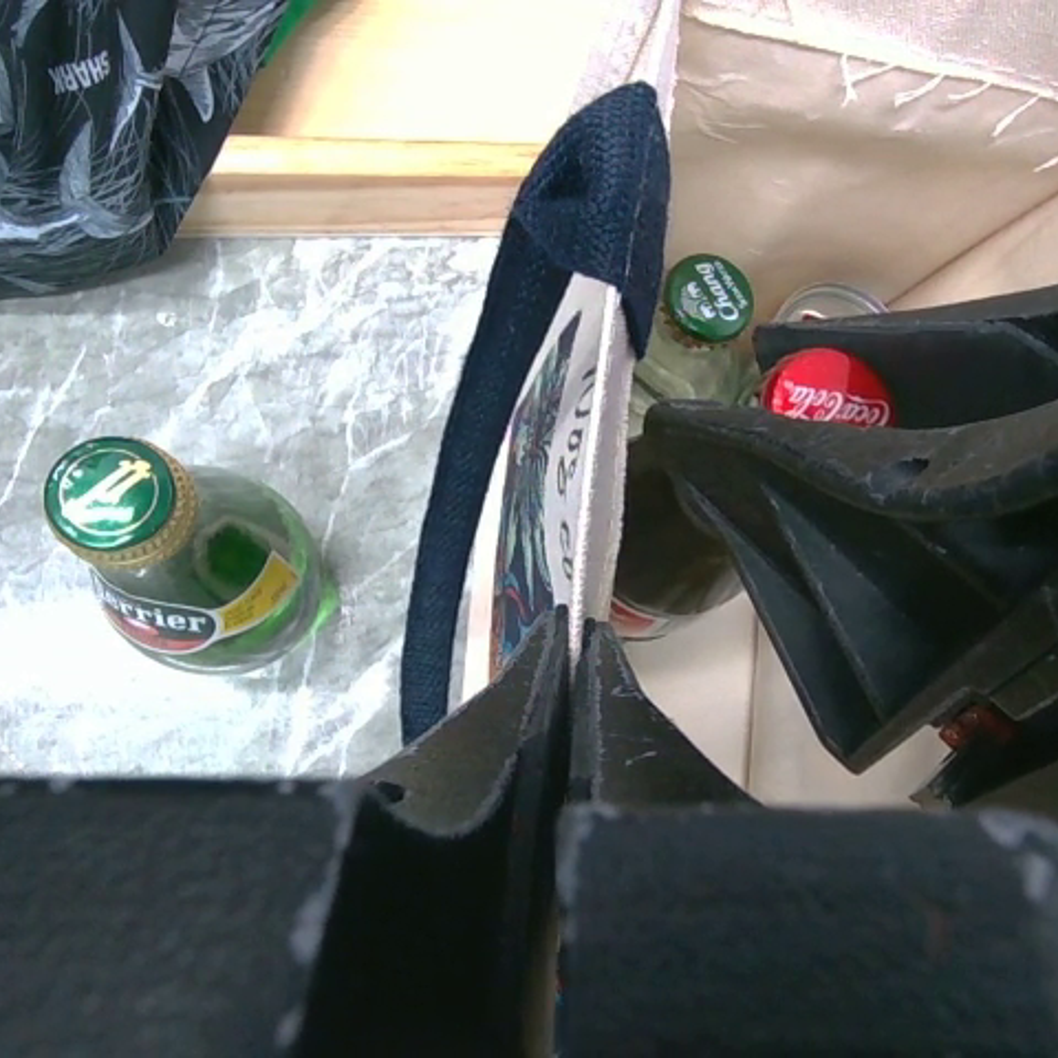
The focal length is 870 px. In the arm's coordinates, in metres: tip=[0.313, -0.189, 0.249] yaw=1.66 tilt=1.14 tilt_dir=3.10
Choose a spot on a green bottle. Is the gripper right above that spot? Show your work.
Green bottle: at (208, 567)
Where the gripper would land: (450, 697)
Error right in the picture ≈ -0.077 m
Error up in the picture ≈ 0.024 m
Picture right, in the arm's axes = (cos(yaw), sin(yaw)) = (cos(1.66), sin(1.66)) = (-0.089, 0.996)
Picture up, in the arm's axes = (-sin(yaw), cos(yaw)) = (-0.996, -0.089)
Move = error right * picture right + error up * picture up = -0.077 * (-0.089, 0.996) + 0.024 * (-0.996, -0.089) = (-0.017, -0.079) m
Target = tip + move = (0.313, -0.189) + (-0.017, -0.079) = (0.296, -0.268) m
Length of the move = sqrt((-0.017)^2 + (-0.079)^2) = 0.081 m
Lined up (within 0.02 m)? 0.081 >= 0.02, so no
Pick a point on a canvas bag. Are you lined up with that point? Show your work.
Canvas bag: at (966, 148)
Where the gripper would land: (450, 697)
Error right in the picture ≈ 0.103 m
Error up in the picture ≈ 0.132 m
Picture right, in the arm's axes = (cos(yaw), sin(yaw)) = (cos(1.66), sin(1.66)) = (-0.089, 0.996)
Picture up, in the arm's axes = (-sin(yaw), cos(yaw)) = (-0.996, -0.089)
Move = error right * picture right + error up * picture up = 0.103 * (-0.089, 0.996) + 0.132 * (-0.996, -0.089) = (-0.141, 0.091) m
Target = tip + move = (0.313, -0.189) + (-0.141, 0.091) = (0.172, -0.098) m
Length of the move = sqrt((-0.141)^2 + 0.091^2) = 0.168 m
Lined up (within 0.02 m)? 0.168 >= 0.02, so no
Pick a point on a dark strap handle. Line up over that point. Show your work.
Dark strap handle: at (589, 208)
Where the gripper would land: (450, 697)
Error right in the picture ≈ -0.006 m (as if seen from straight overhead; perspective puts the point's pixel right of the landing spot)
Error up in the picture ≈ 0.067 m
Picture right, in the arm's axes = (cos(yaw), sin(yaw)) = (cos(1.66), sin(1.66)) = (-0.089, 0.996)
Picture up, in the arm's axes = (-sin(yaw), cos(yaw)) = (-0.996, -0.089)
Move = error right * picture right + error up * picture up = -0.006 * (-0.089, 0.996) + 0.067 * (-0.996, -0.089) = (-0.066, -0.012) m
Target = tip + move = (0.313, -0.189) + (-0.066, -0.012) = (0.247, -0.201) m
Length of the move = sqrt((-0.066)^2 + (-0.012)^2) = 0.067 m
Lined up to begin with (within 0.02 m)? 0.067 >= 0.02, so no
